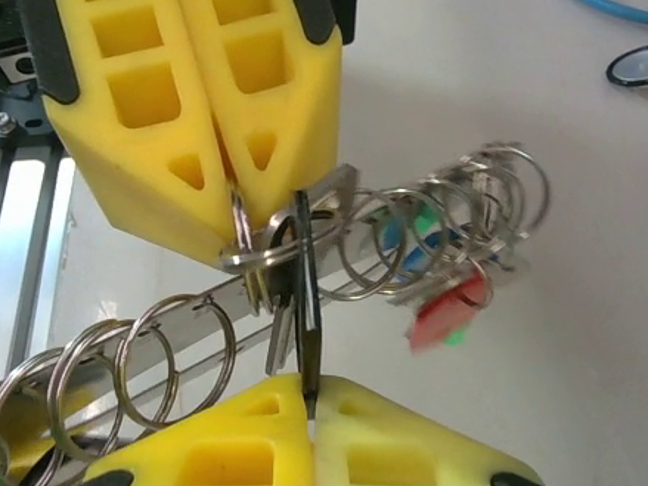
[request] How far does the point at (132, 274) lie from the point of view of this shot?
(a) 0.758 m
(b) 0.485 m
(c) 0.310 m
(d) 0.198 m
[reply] c
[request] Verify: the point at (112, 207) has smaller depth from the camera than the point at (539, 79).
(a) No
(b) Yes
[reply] b
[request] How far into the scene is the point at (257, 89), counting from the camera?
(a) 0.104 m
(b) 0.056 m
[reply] a
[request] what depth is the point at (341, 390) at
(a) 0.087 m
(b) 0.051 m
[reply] a
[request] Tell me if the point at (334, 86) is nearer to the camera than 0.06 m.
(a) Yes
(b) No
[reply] b
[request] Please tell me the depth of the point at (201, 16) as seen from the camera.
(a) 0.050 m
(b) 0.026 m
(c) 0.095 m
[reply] c
